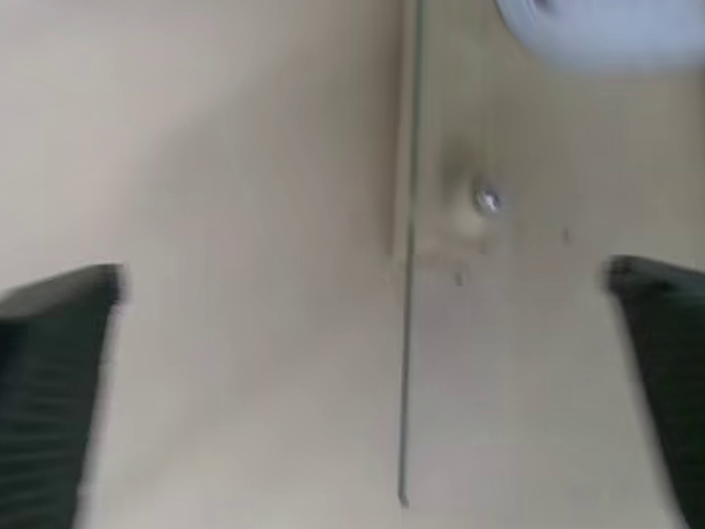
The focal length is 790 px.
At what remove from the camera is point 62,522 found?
0.255 ft

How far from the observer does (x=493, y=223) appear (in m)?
0.246

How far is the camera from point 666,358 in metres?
0.088

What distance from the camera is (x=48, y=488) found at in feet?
0.241

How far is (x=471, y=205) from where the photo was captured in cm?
24.6

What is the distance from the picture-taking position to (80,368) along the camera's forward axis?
0.277ft
